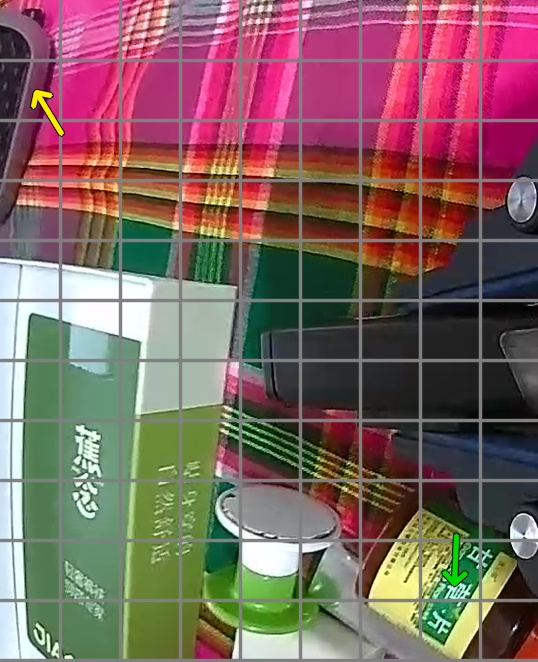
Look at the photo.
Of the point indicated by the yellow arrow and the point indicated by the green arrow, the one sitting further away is the point indicated by the yellow arrow.
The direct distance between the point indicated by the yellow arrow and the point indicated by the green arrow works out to 27.5 cm.
